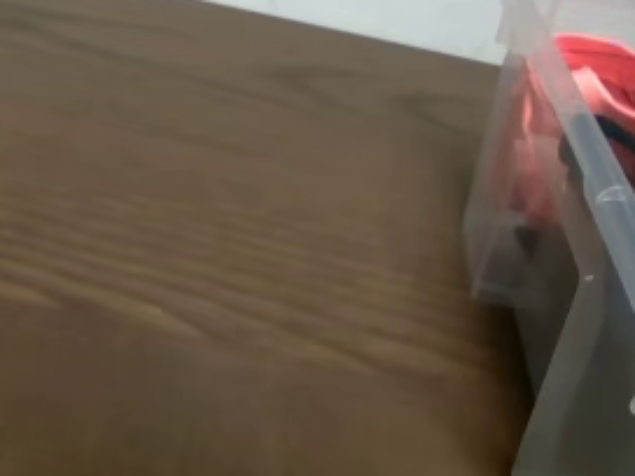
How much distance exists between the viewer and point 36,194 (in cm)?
37.2

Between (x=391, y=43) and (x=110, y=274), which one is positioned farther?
(x=391, y=43)

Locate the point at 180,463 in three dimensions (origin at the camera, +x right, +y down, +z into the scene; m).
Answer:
(-0.049, 0.079, 0.277)

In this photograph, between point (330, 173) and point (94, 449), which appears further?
point (330, 173)

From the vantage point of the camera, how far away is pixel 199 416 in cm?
29.3

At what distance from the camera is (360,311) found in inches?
14.00

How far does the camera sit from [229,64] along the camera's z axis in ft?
1.713

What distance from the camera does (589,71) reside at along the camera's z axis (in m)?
0.310

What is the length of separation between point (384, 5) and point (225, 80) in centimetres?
16.5

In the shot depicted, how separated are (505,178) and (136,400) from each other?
186 mm

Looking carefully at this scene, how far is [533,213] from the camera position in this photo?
0.331m

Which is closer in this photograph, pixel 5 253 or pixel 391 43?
pixel 5 253

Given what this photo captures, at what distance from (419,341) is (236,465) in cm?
10.7

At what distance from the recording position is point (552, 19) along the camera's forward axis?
36.7cm

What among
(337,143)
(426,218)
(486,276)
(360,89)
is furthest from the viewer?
(360,89)

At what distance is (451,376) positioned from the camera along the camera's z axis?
336mm

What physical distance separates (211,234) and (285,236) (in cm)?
3.8

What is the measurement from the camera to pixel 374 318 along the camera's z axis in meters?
0.355

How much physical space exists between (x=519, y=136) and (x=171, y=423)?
0.185m

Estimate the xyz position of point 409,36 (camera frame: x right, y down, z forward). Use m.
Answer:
(0.075, -0.164, 0.604)

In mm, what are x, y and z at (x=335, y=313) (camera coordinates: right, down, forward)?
(8, 34, 352)

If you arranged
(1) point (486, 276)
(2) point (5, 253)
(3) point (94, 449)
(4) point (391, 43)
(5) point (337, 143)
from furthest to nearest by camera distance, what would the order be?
(4) point (391, 43)
(5) point (337, 143)
(1) point (486, 276)
(2) point (5, 253)
(3) point (94, 449)

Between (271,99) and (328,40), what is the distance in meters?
0.114
